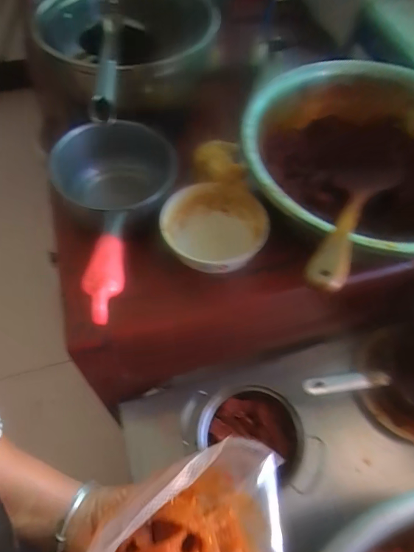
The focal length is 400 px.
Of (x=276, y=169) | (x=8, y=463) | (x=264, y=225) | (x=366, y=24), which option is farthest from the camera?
(x=366, y=24)

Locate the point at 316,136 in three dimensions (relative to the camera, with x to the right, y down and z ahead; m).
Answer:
(0.174, -0.221, 0.643)

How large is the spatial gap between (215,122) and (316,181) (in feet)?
0.869

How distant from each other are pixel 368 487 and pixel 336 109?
599 millimetres

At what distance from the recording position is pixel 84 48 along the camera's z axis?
26.15 inches

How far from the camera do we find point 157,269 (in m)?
0.563

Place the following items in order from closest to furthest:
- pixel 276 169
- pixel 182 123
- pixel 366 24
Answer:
pixel 276 169 → pixel 182 123 → pixel 366 24

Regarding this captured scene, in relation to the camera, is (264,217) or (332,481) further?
(332,481)

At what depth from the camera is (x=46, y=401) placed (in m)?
1.314

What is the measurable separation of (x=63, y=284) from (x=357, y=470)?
21.32 inches

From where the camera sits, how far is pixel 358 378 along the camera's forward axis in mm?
646

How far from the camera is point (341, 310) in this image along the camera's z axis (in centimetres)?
65.9

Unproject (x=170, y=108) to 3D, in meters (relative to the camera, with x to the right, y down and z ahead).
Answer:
(-0.054, -0.247, 0.595)

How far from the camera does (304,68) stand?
0.577 metres

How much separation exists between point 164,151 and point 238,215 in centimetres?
15.8

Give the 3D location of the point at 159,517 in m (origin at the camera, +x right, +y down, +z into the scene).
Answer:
(-0.030, 0.153, 0.257)

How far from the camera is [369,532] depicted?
0.471 meters

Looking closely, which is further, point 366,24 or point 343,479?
point 366,24

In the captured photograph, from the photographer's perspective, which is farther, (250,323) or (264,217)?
(250,323)

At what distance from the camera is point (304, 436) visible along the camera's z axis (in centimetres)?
59.3

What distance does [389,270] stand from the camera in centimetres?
56.9

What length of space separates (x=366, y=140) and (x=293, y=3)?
319 mm

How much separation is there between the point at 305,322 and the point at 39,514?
18.22 inches
